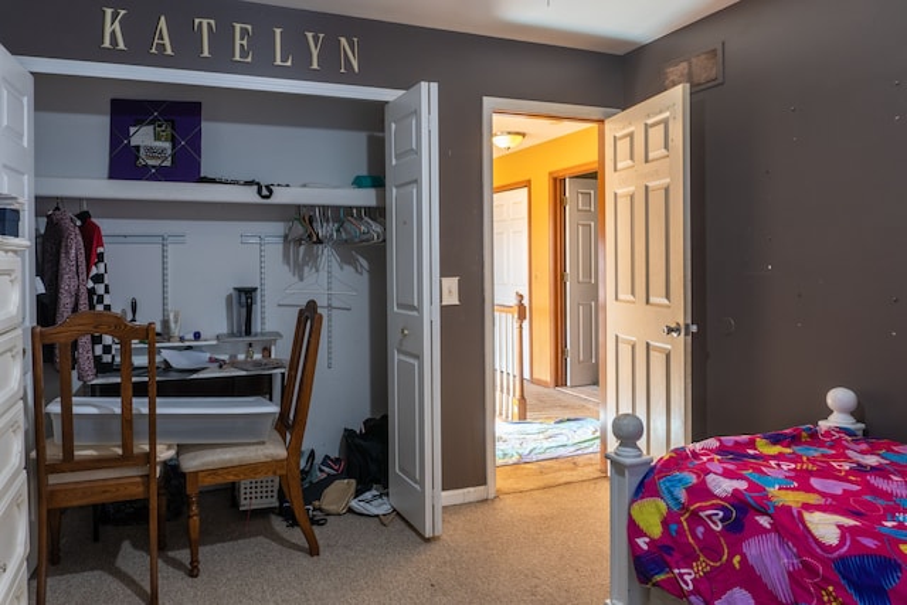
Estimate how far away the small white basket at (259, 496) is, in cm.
338.7
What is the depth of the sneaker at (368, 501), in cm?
341.7
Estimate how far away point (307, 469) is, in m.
3.71
